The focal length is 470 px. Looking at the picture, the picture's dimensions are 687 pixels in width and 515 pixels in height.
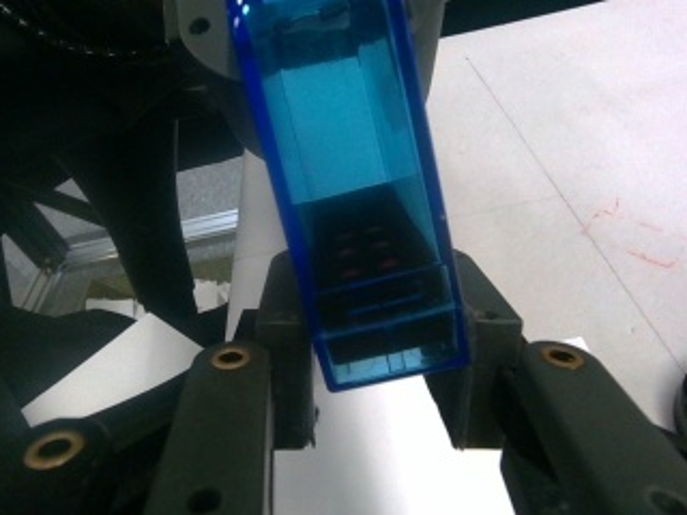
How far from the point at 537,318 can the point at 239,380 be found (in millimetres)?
187

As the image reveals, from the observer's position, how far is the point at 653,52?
0.359 metres

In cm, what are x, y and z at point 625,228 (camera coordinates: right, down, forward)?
(14.7, -1.5, 24.8)

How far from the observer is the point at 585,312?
0.218 metres

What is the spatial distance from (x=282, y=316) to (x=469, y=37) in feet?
1.393

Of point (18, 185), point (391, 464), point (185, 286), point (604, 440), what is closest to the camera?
point (604, 440)

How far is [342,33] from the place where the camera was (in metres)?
0.074

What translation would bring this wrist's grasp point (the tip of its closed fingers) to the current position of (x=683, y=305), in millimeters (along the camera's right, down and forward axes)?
(147, 15, 99)

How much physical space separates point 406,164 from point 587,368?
0.042 m

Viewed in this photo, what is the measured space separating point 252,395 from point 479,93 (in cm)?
35.4

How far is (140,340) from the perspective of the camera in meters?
0.285

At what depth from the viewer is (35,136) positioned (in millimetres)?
298

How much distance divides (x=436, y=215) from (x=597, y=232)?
0.210 meters

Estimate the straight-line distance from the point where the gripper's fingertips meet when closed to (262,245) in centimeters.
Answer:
18.4

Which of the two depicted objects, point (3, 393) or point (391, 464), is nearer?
point (391, 464)

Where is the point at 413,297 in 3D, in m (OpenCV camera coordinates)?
(0.011, 0.007, 0.078)

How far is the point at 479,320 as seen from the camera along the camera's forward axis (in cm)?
7.5

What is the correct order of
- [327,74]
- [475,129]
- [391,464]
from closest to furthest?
[327,74], [391,464], [475,129]

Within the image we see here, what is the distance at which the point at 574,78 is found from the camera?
0.355 meters

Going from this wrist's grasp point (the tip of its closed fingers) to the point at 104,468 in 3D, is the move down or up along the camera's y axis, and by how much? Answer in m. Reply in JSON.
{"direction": "down", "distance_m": 0.020}

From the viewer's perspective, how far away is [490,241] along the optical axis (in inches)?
10.17

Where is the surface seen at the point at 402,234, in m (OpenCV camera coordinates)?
(0.010, -0.004, 0.080)

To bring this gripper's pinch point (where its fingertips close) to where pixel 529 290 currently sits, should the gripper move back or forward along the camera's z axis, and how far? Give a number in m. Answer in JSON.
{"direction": "forward", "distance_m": 0.119}

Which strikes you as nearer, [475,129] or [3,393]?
[3,393]

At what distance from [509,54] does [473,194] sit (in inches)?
7.12

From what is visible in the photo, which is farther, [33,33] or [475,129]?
[475,129]

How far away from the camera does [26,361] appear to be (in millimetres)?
269
